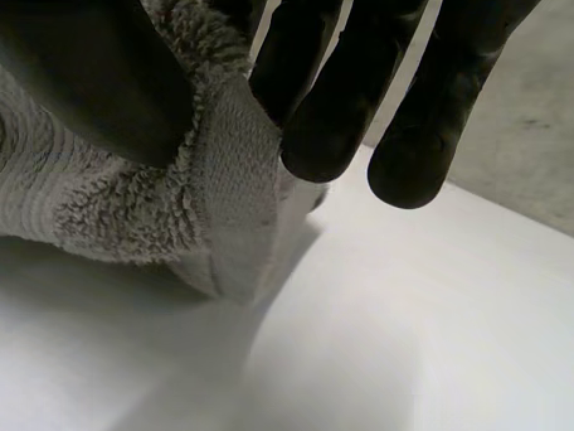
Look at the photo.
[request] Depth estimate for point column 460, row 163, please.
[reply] Approximately 0.666 m.
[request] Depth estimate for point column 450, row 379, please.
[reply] Approximately 0.285 m.
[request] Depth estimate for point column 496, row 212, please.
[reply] Approximately 0.625 m.
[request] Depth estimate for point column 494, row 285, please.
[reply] Approximately 0.423 m.
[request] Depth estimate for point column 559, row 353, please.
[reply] Approximately 0.351 m.
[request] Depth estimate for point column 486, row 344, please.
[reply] Approximately 0.329 m.
